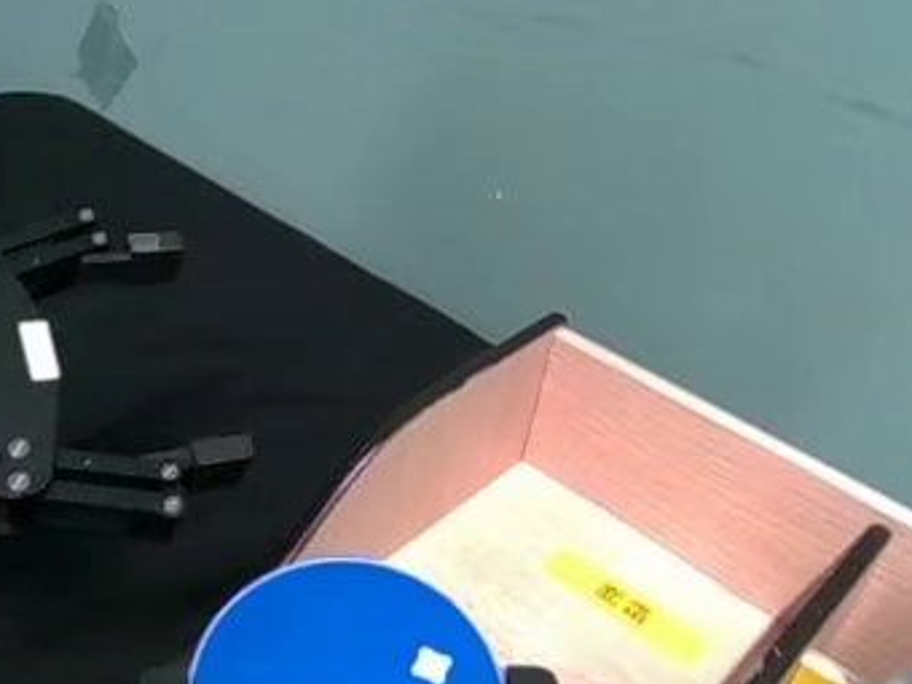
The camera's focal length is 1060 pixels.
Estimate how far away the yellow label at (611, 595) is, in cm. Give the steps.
Real size ~ 5.0 cm
Opposite edges: (550, 556), (701, 653)
Size in pixels = sqrt((701 - 550)**2 + (653 - 556)**2) = 179 px
Depth = focal length * real size / size in pixels = 1060 * 5.0 / 179 = 29.6 cm
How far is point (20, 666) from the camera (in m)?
0.38
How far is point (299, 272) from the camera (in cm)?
60.7
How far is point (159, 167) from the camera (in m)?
0.70
